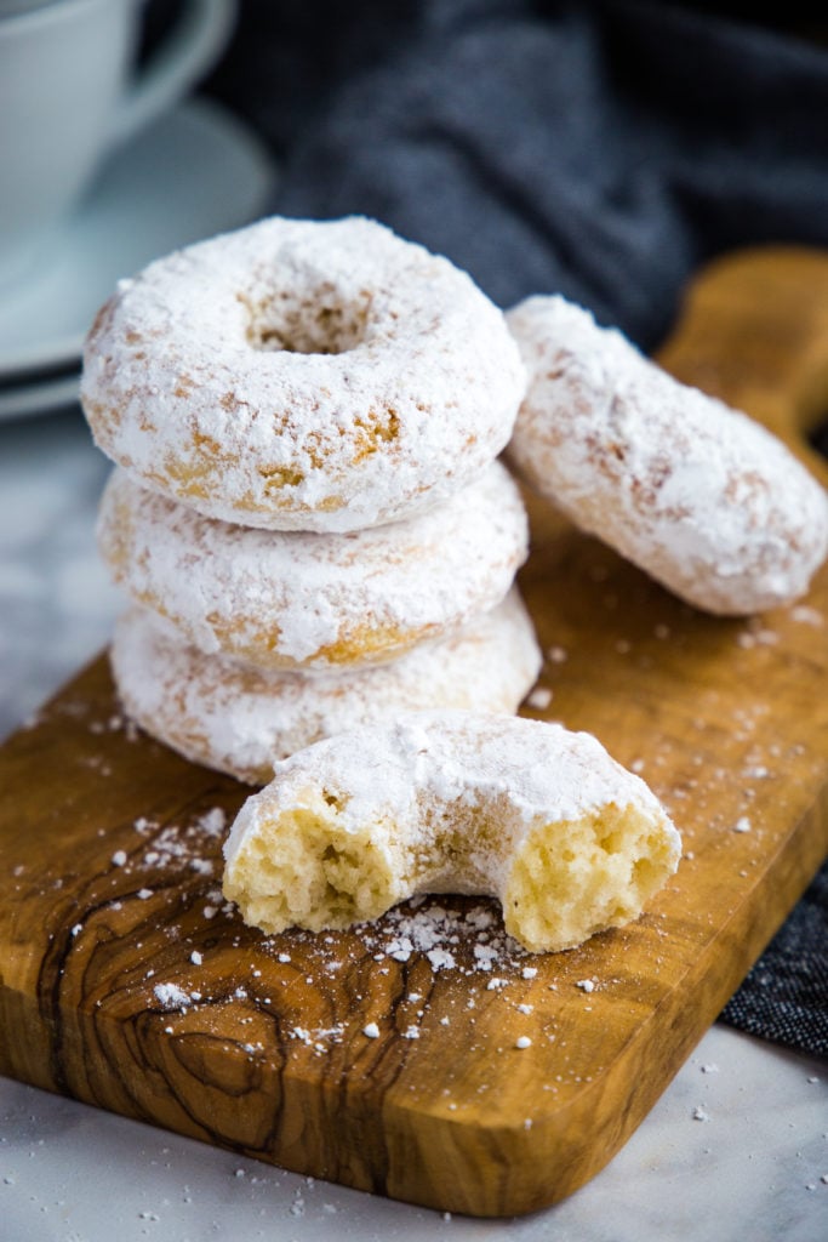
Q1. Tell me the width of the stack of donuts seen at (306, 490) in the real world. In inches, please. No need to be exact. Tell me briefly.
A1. About 3 in.

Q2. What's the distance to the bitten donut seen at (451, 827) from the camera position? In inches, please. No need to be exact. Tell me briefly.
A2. I'd say 17 in.

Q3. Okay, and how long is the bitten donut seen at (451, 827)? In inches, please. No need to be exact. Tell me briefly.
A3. Roughly 3 in at its longest.

